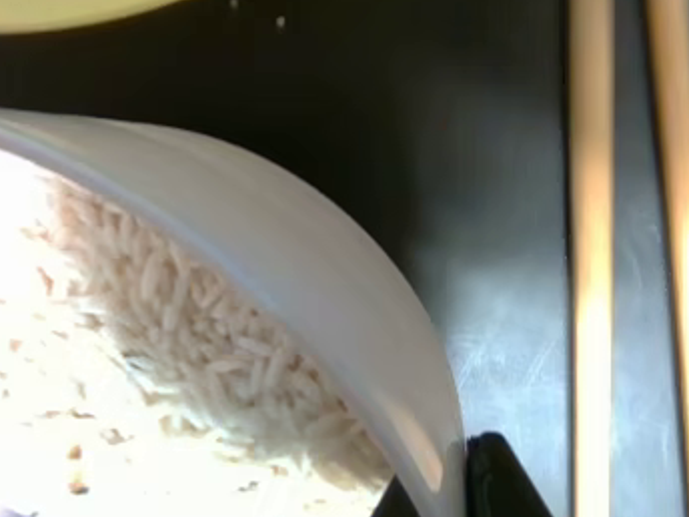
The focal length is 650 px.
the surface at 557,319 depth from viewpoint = 13 cm
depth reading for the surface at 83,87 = 12 cm
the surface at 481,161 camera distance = 12 cm
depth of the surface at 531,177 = 12 cm
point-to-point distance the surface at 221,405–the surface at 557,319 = 7 cm
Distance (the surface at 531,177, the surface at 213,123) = 6 cm
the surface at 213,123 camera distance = 12 cm
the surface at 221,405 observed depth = 13 cm
